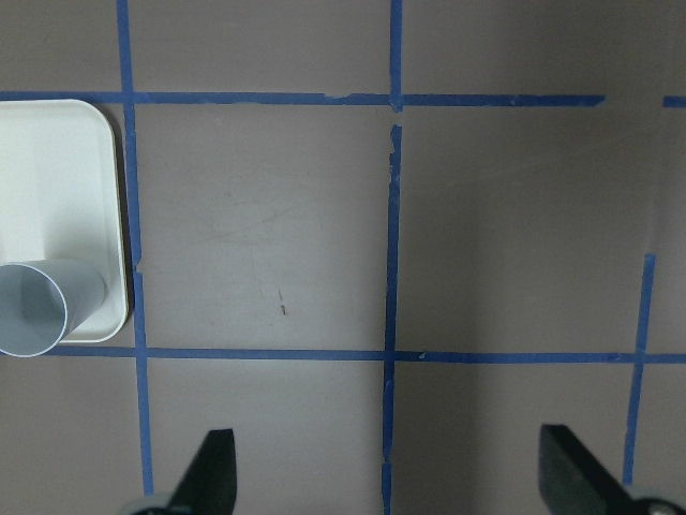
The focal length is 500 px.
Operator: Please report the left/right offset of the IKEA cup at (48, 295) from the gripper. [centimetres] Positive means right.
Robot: -29
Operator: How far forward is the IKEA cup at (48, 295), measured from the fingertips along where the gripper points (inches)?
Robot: 12
